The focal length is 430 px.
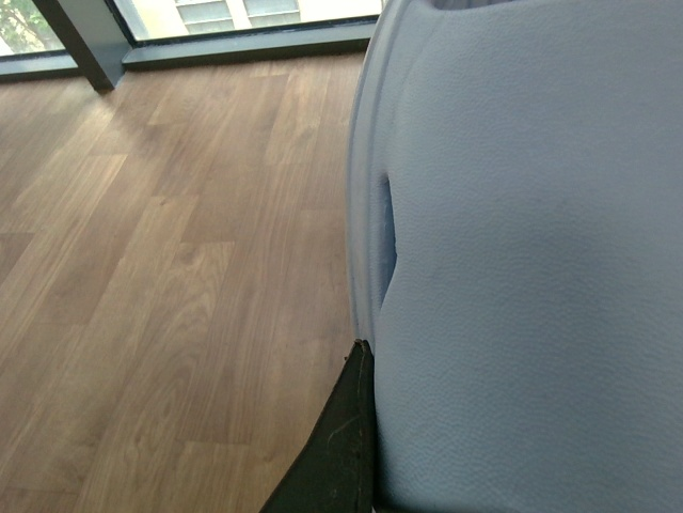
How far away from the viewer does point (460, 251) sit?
6.8 centimetres

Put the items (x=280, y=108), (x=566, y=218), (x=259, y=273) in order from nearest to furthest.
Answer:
(x=566, y=218), (x=259, y=273), (x=280, y=108)

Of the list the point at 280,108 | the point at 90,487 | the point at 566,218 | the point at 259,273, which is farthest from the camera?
the point at 280,108

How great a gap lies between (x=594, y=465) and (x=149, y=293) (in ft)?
2.404

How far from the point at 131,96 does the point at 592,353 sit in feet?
4.060

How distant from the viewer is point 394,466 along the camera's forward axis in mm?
69

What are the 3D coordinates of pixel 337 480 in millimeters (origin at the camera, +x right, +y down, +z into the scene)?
(0, 31, 61)

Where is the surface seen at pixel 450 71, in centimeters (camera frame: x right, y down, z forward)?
(2.0, -3.4, 7.6)

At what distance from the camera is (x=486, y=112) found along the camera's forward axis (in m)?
0.070

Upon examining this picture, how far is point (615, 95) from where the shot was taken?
66 millimetres

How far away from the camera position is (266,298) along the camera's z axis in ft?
2.153

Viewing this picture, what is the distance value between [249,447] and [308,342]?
0.506ft

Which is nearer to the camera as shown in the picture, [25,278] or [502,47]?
[502,47]

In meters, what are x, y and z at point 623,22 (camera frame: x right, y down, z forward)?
(0.046, -0.039, 0.068)

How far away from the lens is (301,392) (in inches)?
22.05

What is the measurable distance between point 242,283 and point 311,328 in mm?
146

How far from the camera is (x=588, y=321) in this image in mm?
63

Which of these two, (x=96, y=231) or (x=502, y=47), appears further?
(x=96, y=231)

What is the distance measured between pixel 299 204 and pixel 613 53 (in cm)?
71.2

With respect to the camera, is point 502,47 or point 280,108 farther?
point 280,108

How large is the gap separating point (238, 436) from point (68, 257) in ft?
1.663

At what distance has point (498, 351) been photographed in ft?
0.213

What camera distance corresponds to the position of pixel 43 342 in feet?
2.240
